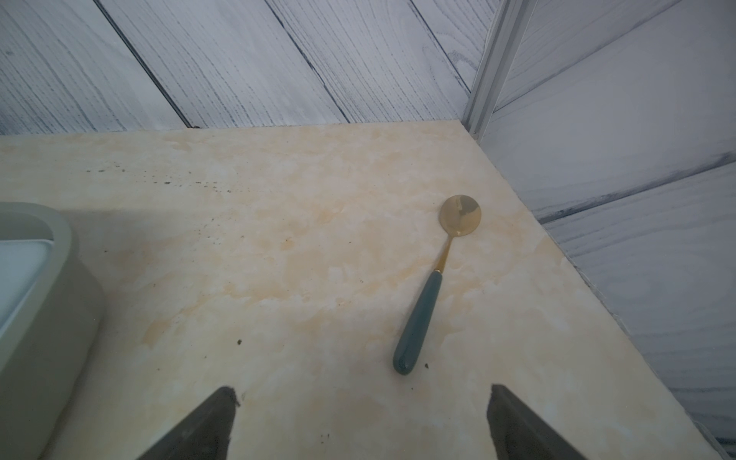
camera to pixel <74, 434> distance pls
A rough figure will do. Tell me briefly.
Somewhere near 15 centimetres.
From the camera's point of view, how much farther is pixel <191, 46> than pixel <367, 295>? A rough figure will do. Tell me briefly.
Close to 10 centimetres.
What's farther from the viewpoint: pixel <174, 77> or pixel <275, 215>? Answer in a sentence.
Pixel <174, 77> lies farther out.
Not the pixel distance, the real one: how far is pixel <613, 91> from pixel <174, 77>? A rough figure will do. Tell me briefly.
Close to 49 centimetres.
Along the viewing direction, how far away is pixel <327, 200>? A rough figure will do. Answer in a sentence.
That's 28 centimetres.
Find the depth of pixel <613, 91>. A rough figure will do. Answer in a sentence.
That's 25 centimetres.
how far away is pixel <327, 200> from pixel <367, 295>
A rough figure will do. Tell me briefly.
Roughly 11 centimetres.
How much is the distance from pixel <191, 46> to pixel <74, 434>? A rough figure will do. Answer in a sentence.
I'd say 36 centimetres.
